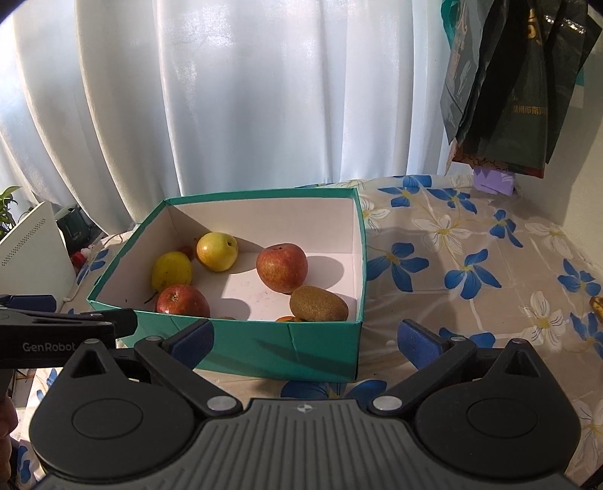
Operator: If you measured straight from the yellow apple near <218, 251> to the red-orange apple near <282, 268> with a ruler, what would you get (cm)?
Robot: 10.4 centimeters
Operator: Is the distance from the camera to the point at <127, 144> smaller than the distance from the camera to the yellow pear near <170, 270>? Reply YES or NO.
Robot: NO
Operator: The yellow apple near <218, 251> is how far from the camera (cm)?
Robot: 37.5 centimeters
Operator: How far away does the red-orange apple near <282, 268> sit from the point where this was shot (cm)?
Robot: 33.1 centimeters
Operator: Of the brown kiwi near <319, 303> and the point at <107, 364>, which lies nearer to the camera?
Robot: the point at <107, 364>
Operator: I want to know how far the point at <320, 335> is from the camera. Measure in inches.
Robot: 8.2 inches
